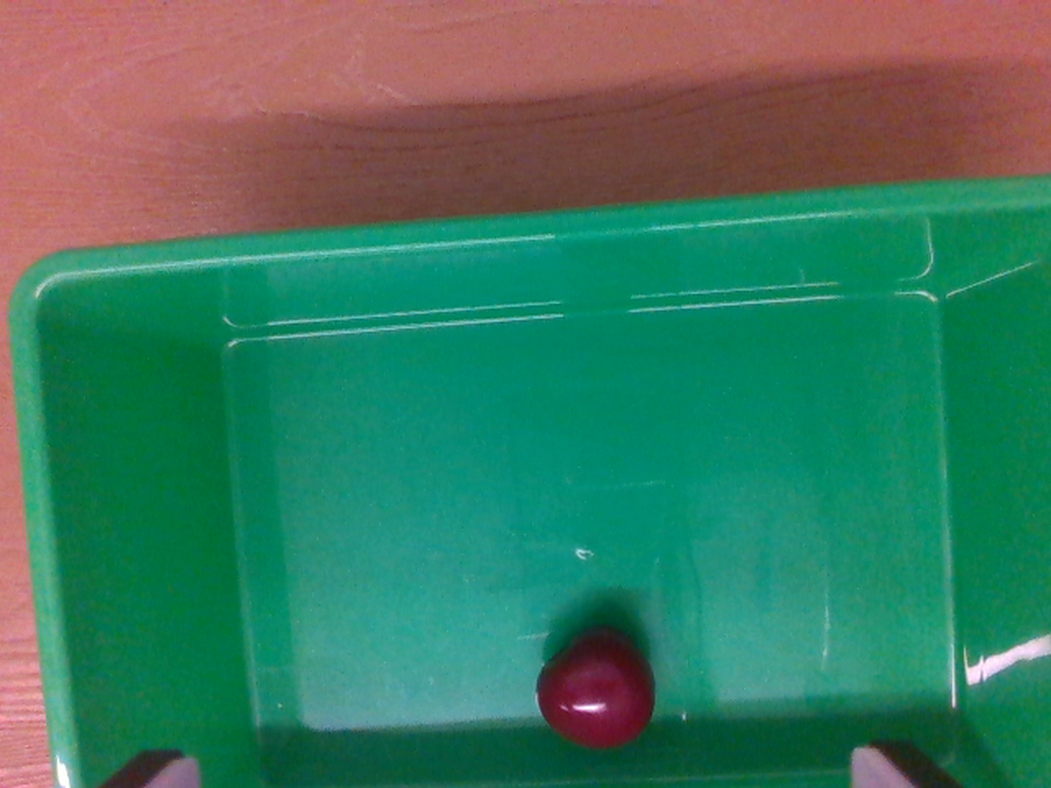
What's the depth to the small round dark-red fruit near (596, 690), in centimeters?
The small round dark-red fruit near (596, 690) has a depth from the camera of 44.3 centimeters.
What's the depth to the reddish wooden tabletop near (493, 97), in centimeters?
The reddish wooden tabletop near (493, 97) has a depth from the camera of 47.2 centimeters.
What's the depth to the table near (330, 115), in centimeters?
The table near (330, 115) has a depth from the camera of 47.8 centimeters.
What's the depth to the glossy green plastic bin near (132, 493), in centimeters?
The glossy green plastic bin near (132, 493) has a depth from the camera of 41.0 centimeters.
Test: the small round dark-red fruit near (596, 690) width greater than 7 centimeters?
No
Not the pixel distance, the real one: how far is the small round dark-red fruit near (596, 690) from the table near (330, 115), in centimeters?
distance from the small round dark-red fruit near (596, 690) to the table near (330, 115) is roughly 29.3 centimeters
